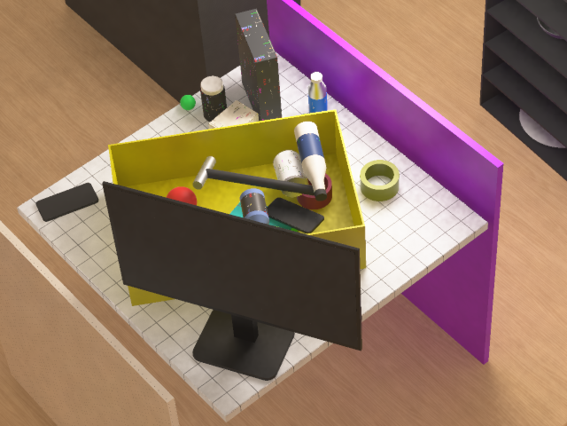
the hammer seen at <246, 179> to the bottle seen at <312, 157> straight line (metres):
0.18
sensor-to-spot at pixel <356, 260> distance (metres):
3.62
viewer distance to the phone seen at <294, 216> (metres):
4.20
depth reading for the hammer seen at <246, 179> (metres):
4.23
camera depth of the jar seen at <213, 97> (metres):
4.45
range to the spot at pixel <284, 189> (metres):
4.21
